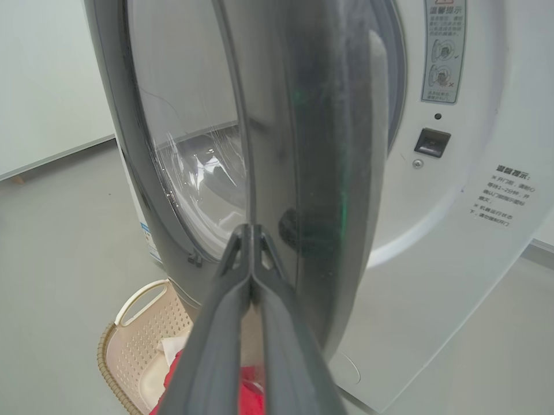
Q: What depth would a depth sensor at the camera report for the spot at (x=404, y=244)?
A: 279 mm
Q: Check whether the distance from the camera to the spot at (x=109, y=166) exceeds 2000 mm. (Y/N)
A: N
Q: From where the camera is, is the spot at (x=393, y=385) the more distant one compared to the spot at (x=2, y=294)? (Y/N)
A: N
Q: Could you estimate how far the spot at (x=424, y=388) is from the camera?
A: 477 mm
Q: What's the z-distance of the spot at (x=504, y=355) from the camera?
A: 542 mm
Q: Work out how far the spot at (x=139, y=334) is from the camera's viewpoint.
A: 404 mm
Q: What's the as-the-crow-flies distance from the spot at (x=404, y=244) to the spot at (x=139, y=334)?
A: 388 mm
